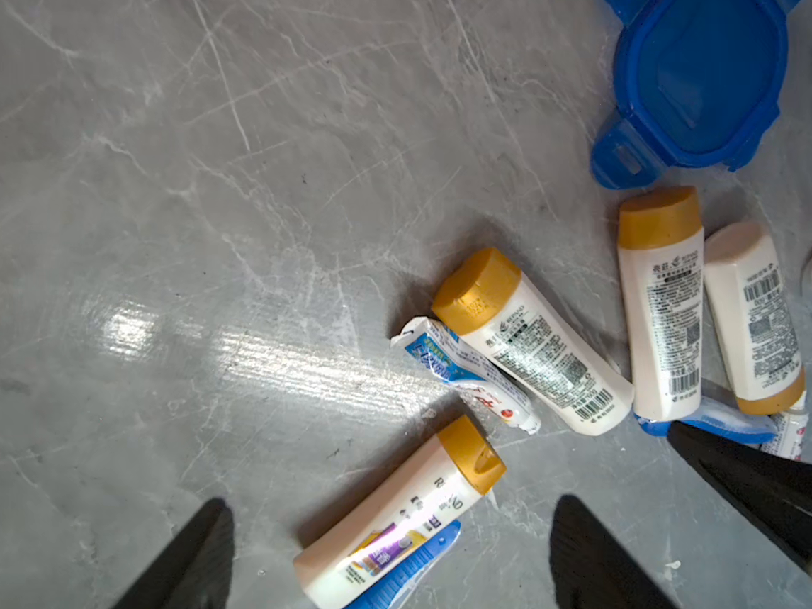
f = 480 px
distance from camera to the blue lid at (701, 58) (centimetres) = 21.8
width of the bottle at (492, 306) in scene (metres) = 0.036
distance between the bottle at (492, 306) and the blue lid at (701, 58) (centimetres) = 14.4
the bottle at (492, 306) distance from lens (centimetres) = 21.6
